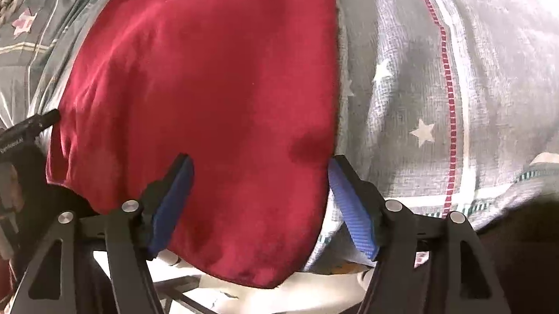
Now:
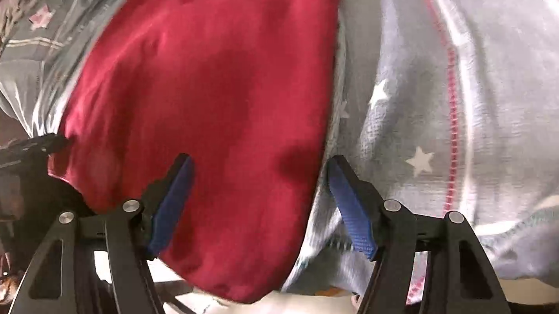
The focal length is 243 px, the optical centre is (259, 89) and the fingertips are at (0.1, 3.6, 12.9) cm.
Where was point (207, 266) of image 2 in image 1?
[228, 256]
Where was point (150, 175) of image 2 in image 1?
[155, 171]
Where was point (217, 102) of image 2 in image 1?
[219, 93]
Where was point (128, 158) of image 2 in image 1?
[132, 156]
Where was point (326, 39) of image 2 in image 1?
[326, 23]
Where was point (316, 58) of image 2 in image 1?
[319, 42]
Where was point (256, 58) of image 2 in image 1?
[257, 45]
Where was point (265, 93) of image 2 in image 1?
[269, 79]
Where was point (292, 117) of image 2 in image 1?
[300, 99]
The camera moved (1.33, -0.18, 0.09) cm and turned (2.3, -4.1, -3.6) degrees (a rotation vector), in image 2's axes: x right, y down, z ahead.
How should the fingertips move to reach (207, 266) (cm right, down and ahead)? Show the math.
In image 1: (228, 256)
Lens distortion: too large to triangulate
Estimated depth ≈ 11.4 cm
Right of the camera ≈ -3.1 cm
Down from the camera ≈ 10.6 cm
Offset = (right, down, depth) − fingertips = (-3.1, 10.6, 11.4) − (0.1, 3.6, 12.9) = (-3.2, 7.0, -1.5) cm
Is that point where the fingertips would close? no
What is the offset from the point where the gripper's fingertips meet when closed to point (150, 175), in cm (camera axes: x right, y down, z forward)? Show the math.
In image 1: (155, 171)
Lens distortion: too large to triangulate
Estimated depth ≈ 15.8 cm
Right of the camera ≈ -8.0 cm
Down from the camera ≈ 6.4 cm
Offset = (right, down, depth) − fingertips = (-8.0, 6.4, 15.8) − (0.1, 3.6, 12.9) = (-8.1, 2.8, 2.9) cm
Is that point where the fingertips would close? no
